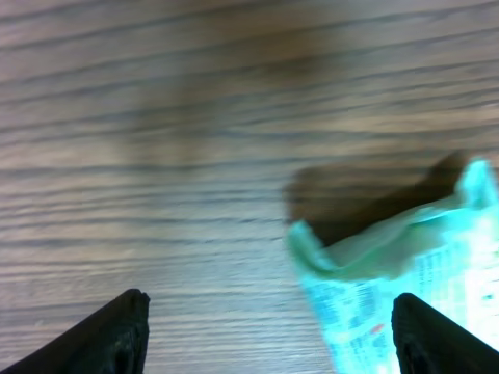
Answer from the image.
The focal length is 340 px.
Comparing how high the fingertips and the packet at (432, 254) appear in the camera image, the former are lower.
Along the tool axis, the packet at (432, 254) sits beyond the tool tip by 1.8 cm.
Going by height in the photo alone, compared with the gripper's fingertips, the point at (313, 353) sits lower.
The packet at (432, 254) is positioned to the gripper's right.
